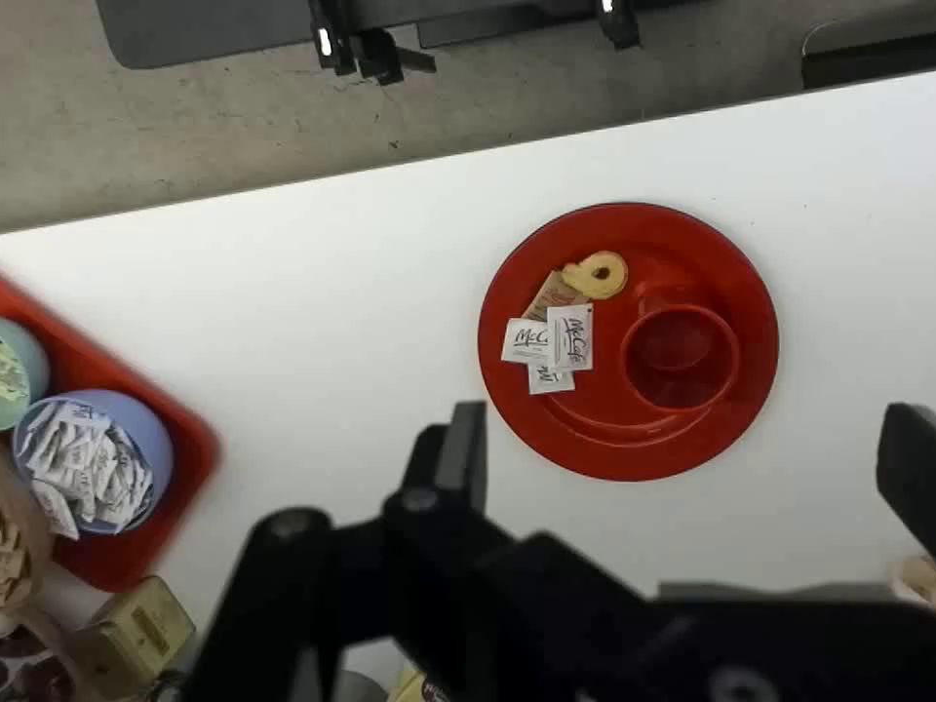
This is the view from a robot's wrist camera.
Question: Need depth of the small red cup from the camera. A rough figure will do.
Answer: ~63 cm

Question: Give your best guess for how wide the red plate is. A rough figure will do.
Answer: ~26 cm

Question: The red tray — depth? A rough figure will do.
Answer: ~74 cm

